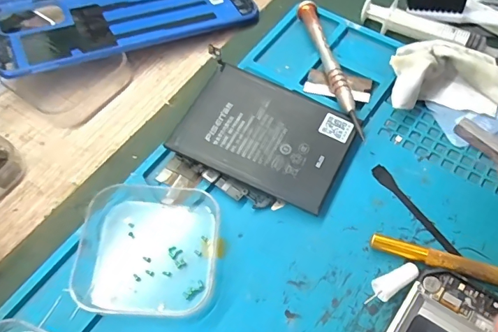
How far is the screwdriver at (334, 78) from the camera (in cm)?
26.1
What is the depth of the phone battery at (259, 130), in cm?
23.5
